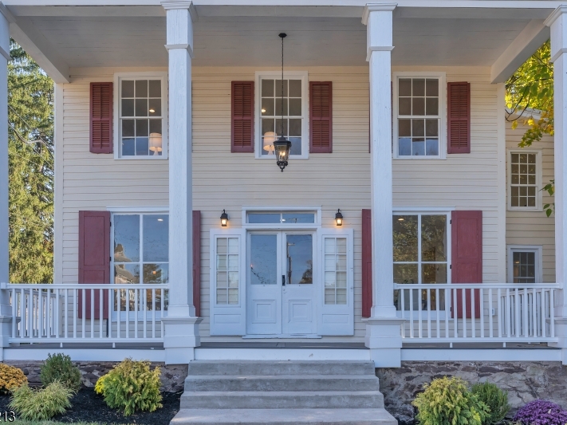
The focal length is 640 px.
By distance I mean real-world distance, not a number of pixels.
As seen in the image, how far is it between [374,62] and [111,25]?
3389 mm

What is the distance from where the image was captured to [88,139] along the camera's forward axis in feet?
31.6

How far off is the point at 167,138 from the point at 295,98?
79.5 inches

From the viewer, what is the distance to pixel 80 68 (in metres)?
9.64

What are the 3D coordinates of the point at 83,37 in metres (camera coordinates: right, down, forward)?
(-2.66, -2.33, 8.48)

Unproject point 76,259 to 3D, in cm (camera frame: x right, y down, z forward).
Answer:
(-308, 70, 953)

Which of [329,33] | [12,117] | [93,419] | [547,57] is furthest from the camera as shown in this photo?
[12,117]

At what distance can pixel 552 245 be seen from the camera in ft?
35.4

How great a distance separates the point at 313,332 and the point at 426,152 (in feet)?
10.5

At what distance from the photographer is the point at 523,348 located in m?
7.23

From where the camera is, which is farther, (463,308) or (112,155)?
(112,155)

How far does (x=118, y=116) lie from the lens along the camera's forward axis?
961 centimetres

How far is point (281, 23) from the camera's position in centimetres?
809

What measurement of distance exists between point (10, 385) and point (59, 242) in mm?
3059

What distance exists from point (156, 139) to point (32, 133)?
645 inches

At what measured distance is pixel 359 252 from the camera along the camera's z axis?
374 inches

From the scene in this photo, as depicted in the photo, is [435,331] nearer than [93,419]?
No

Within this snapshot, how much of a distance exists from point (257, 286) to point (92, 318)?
8.43 feet

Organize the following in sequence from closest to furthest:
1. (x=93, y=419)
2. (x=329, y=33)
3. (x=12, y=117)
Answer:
(x=93, y=419)
(x=329, y=33)
(x=12, y=117)

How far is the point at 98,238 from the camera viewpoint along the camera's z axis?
9.41 m

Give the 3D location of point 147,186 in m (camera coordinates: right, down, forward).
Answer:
(-2.03, -0.38, 9.55)

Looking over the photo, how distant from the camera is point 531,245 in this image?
35.3ft

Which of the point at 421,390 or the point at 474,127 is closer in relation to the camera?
the point at 421,390
